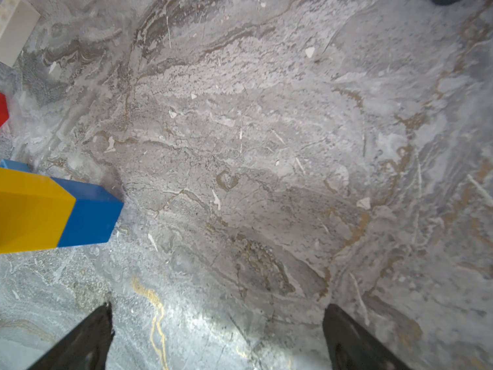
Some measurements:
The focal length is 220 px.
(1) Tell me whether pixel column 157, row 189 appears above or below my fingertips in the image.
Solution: Above.
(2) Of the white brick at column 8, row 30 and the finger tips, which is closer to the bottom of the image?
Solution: The finger tips.
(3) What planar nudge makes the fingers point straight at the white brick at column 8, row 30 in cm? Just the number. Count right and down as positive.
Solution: [-22.2, -12.8]
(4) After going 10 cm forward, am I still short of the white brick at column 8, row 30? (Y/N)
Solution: Y.
